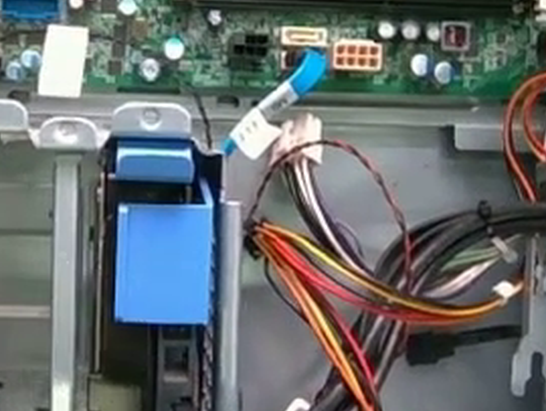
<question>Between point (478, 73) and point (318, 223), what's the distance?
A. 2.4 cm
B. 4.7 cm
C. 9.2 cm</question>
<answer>C.</answer>
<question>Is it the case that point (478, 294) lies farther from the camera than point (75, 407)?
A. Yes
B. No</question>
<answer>A.</answer>
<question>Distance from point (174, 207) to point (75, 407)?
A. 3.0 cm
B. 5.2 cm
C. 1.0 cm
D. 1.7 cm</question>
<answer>B.</answer>
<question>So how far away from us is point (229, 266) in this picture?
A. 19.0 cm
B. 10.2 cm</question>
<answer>A.</answer>
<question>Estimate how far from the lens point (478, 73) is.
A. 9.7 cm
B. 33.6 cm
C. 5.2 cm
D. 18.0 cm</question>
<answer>B.</answer>
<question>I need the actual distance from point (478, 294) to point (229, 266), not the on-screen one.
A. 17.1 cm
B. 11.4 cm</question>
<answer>A.</answer>
